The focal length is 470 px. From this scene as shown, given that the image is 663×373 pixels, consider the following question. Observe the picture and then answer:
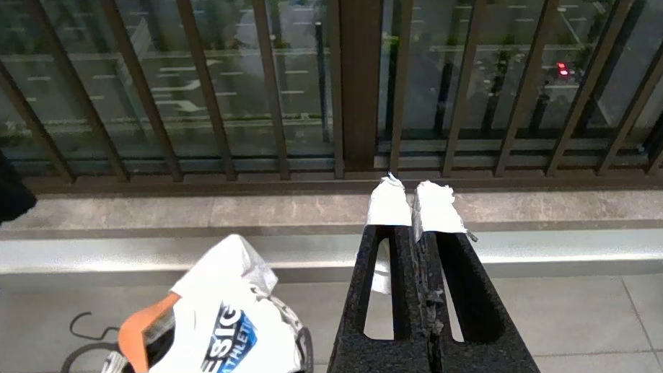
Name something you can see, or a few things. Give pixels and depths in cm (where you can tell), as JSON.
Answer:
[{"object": "window sill", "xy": [267, 213]}, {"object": "floor tiles", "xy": [598, 357], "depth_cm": 108.6}]

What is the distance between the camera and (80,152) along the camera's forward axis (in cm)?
113.3

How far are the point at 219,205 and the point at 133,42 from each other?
396 millimetres

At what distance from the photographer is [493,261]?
122.4 centimetres

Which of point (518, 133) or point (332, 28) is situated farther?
point (518, 133)

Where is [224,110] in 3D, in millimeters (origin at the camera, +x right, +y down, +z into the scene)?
(-226, -164, 1046)

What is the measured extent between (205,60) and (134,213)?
0.427 metres

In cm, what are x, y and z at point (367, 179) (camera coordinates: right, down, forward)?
(8.9, -1.8, 111.2)

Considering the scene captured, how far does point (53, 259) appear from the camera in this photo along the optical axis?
1270mm

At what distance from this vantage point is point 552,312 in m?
1.179

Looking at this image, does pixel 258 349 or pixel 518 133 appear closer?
pixel 258 349

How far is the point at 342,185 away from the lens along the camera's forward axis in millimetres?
1119

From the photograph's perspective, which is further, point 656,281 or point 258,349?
point 656,281

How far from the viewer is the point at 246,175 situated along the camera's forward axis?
113.4 cm

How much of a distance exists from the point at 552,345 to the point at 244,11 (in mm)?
1036

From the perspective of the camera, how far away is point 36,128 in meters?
1.044

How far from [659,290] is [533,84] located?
74.4cm

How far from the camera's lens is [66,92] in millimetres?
1005
